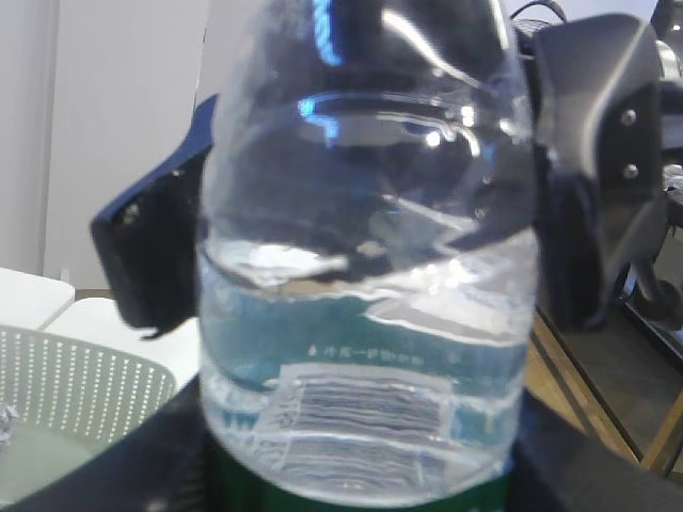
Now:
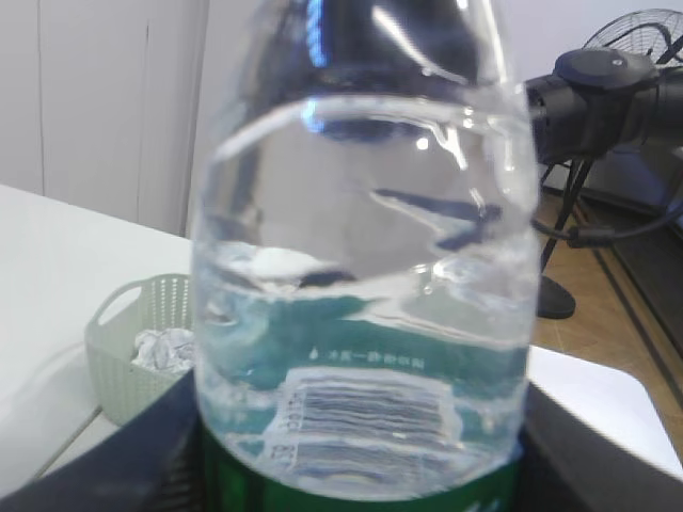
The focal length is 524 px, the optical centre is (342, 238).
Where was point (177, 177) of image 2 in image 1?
[29, 195]
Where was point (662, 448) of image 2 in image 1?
hidden
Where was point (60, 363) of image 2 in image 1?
out of view
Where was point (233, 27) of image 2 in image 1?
[89, 24]
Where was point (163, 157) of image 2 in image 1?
[9, 172]
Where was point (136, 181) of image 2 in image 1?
out of view
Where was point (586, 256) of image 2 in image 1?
hidden
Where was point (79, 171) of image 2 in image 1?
out of view
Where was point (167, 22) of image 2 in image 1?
[5, 17]
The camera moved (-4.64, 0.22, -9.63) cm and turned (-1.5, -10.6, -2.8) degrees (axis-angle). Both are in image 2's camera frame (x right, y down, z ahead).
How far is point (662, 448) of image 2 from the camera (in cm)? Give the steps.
In image 1: hidden, so can't triangulate
Estimated depth ≈ 60.4 cm
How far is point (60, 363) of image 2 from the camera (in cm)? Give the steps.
In image 1: out of view, so can't triangulate
Estimated depth ≈ 53.5 cm
